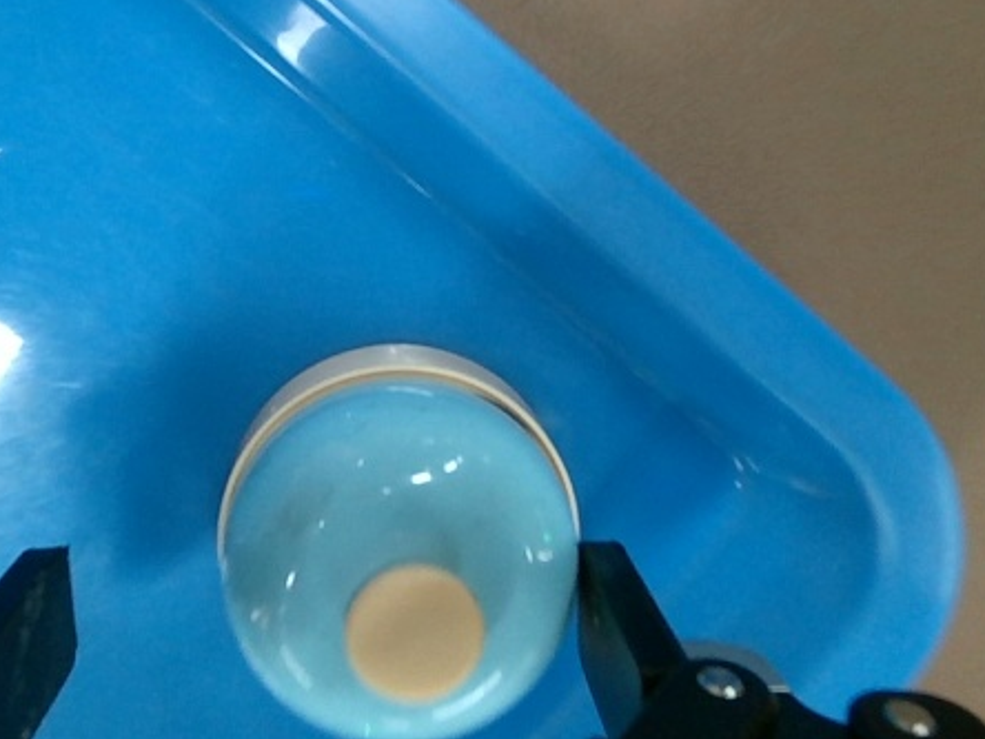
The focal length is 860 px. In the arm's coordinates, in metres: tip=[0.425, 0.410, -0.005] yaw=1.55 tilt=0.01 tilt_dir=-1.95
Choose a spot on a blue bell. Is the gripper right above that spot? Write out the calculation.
Blue bell: at (400, 580)
Spot straight below the gripper: (325, 560)
Gap right in the image ≈ 0.014 m
Gap up in the image ≈ 0.015 m, after correcting for the viewing angle (in raw pixels, the point is below the landing spot)
Image right, in the arm's axes = (cos(yaw), sin(yaw)) = (cos(1.55), sin(1.55)) = (0.021, 1.000)
Image up, in the arm's axes = (-sin(yaw), cos(yaw)) = (-1.000, 0.021)
Move = gap right × image right + gap up × image up = 0.014 × (0.021, 1.000) + 0.015 × (-1.000, 0.021) = (-0.015, 0.014) m
New position = tip + move = (0.425, 0.410) + (-0.015, 0.014) = (0.410, 0.424) m
Distance to move = √((-0.015)² + 0.014²) = 0.021 m
Lined up (within 0.02 m)? 0.021 ≥ 0.02, so no
